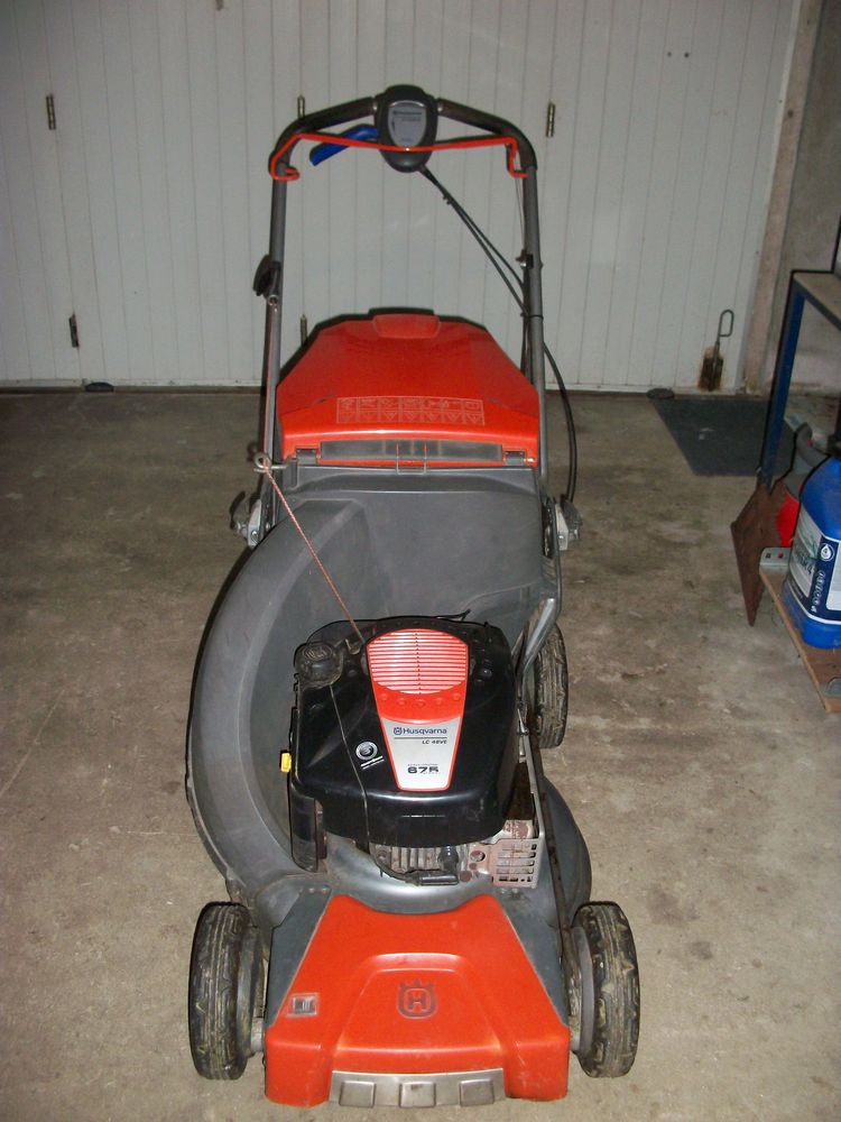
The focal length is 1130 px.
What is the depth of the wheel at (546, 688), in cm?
201.2
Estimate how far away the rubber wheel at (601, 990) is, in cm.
140.0
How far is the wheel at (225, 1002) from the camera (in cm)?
138.0
